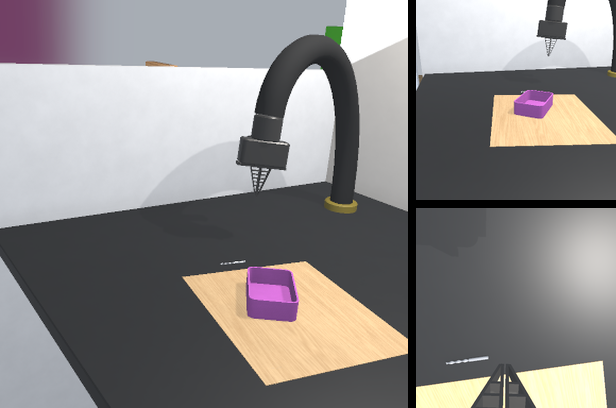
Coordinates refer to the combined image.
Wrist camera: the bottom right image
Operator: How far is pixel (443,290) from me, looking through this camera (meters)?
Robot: 0.219m from the camera.
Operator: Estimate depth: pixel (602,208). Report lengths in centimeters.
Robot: Maybe 18.4cm.
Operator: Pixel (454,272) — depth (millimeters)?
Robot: 211mm.
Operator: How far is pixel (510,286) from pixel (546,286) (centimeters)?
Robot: About 3.6cm.
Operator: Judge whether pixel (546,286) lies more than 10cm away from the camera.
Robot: yes
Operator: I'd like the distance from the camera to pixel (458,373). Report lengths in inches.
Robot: Roughly 10.4in.
